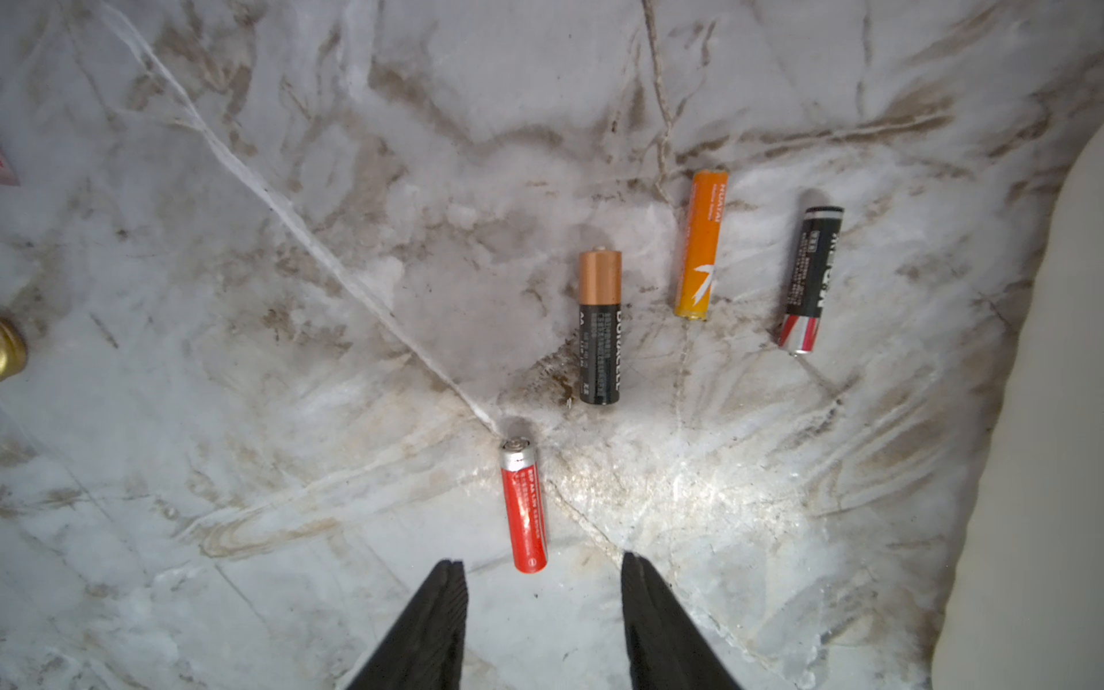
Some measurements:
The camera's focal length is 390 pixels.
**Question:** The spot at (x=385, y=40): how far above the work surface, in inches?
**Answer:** It's 0 inches up.

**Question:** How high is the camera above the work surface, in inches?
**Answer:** The camera is at 6 inches.

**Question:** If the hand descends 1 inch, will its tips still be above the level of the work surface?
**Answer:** yep

